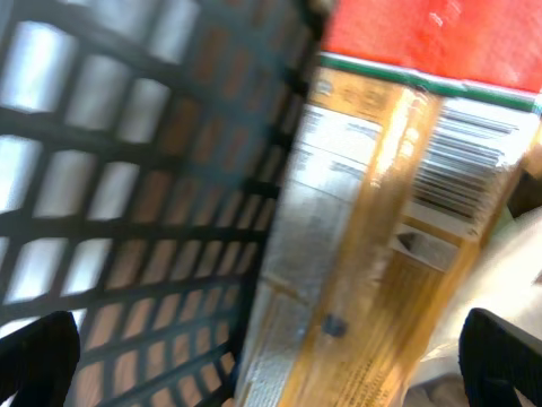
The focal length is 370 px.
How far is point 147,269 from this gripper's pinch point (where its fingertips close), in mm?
129

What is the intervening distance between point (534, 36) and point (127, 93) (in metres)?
0.15

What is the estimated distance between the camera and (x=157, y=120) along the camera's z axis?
0.564ft

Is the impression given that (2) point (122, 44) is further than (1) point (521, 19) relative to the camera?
Yes

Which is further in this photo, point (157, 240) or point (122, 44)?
point (157, 240)

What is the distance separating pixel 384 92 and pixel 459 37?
2.9 centimetres

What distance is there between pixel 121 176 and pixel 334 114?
0.329ft

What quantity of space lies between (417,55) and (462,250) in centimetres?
7.3

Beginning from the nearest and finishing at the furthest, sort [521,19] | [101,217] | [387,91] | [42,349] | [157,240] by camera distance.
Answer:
1. [42,349]
2. [521,19]
3. [387,91]
4. [101,217]
5. [157,240]

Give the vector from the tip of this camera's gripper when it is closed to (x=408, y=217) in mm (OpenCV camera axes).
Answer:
(60, -28, 51)

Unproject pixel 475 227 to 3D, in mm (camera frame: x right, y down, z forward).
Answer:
(74, 9, 136)

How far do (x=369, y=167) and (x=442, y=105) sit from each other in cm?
3.4

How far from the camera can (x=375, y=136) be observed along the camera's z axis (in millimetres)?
146

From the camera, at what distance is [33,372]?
79mm

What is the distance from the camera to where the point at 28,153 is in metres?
0.13

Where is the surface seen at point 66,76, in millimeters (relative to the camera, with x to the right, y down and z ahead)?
(-75, -47, 130)

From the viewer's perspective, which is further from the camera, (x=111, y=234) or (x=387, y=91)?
(x=111, y=234)

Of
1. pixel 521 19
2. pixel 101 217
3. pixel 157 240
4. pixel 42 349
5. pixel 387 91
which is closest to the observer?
pixel 42 349

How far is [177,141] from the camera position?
0.19m

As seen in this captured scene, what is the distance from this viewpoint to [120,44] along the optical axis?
142mm

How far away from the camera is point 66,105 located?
0.440 ft

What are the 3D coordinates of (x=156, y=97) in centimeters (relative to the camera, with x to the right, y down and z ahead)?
(-5.3, -4.9, 16.6)

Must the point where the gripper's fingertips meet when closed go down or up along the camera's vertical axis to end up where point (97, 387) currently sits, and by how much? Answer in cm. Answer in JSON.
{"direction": "down", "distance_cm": 7.0}

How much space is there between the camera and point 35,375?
0.264 ft

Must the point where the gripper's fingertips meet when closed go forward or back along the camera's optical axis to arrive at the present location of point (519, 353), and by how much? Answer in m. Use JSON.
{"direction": "back", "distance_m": 0.025}

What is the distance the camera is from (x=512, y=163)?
0.416 feet

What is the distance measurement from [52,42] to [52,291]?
105mm
